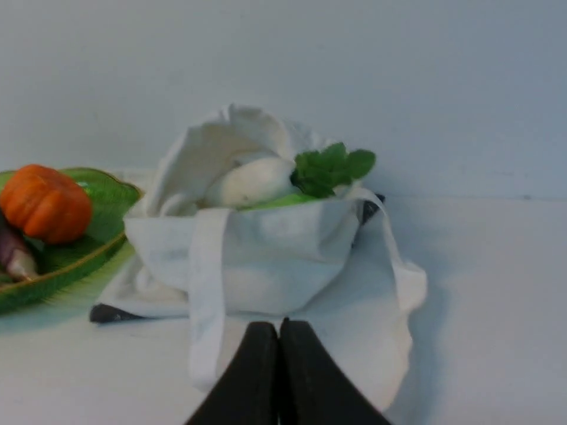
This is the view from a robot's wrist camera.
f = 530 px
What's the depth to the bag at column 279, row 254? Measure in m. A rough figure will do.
0.40 m
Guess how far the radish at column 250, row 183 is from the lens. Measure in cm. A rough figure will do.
48 cm
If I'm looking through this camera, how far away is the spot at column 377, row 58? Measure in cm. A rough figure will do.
53 cm
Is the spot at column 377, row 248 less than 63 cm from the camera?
yes
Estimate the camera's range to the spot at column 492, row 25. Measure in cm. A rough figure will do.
50 cm
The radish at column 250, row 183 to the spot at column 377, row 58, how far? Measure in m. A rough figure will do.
0.18 m
